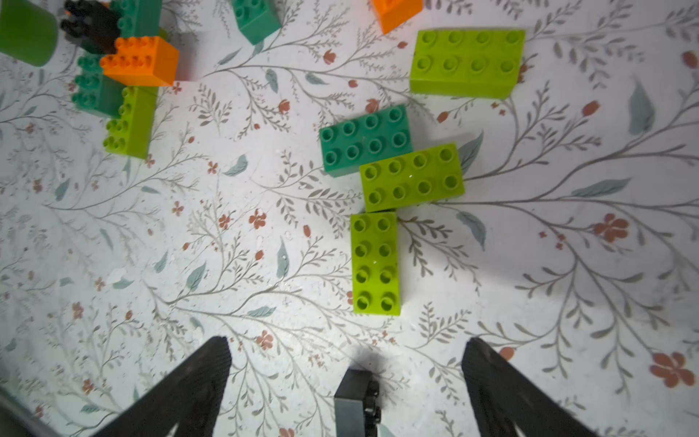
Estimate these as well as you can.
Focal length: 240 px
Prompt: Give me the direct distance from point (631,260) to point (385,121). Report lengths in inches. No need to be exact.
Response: 7 inches

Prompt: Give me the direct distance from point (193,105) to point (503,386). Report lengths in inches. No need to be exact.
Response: 12 inches

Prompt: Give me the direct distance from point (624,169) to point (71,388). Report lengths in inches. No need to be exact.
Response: 21 inches

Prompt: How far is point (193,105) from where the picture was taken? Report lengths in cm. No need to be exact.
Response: 24 centimeters

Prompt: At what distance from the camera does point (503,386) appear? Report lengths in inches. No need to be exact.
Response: 3 inches

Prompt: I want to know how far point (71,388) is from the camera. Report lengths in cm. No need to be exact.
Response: 27 centimeters

